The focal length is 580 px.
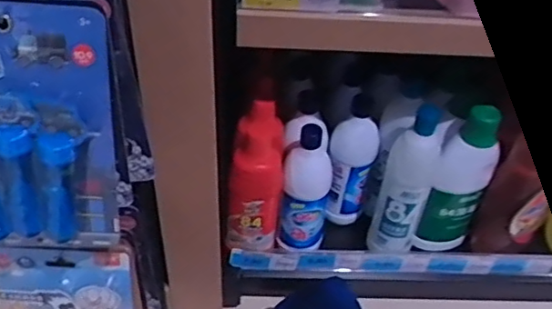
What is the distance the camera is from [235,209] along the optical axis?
760mm

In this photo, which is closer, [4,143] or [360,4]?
[4,143]

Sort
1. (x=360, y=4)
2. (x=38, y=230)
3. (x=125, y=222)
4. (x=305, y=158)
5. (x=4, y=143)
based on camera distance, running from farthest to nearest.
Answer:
(x=305, y=158) > (x=125, y=222) > (x=360, y=4) > (x=38, y=230) > (x=4, y=143)

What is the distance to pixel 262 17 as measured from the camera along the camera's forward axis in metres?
0.580

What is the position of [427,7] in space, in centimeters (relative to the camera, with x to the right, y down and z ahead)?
(14.8, -14.4, 56.9)

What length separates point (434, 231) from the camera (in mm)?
818

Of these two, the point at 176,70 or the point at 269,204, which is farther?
the point at 269,204

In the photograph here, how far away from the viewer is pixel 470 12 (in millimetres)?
564

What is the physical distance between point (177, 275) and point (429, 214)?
0.361 m

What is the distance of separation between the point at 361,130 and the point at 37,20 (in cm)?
46.7

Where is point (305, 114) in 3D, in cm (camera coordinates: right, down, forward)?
(3.8, -5.2, 75.4)

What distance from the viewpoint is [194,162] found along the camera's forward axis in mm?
674

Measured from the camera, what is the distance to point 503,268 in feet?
2.697

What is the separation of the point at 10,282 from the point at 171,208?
0.212m

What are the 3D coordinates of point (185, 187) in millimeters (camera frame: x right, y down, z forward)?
(-111, 41, 712)

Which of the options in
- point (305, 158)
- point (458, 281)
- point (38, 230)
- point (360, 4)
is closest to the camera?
point (38, 230)

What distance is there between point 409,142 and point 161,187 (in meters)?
0.310

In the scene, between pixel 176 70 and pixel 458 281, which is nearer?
pixel 176 70

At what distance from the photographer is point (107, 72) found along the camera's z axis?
42.6 cm

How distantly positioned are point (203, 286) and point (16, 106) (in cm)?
48.1

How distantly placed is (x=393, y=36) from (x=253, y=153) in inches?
8.41

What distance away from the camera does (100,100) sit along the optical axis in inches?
17.14

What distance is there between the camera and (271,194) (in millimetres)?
732
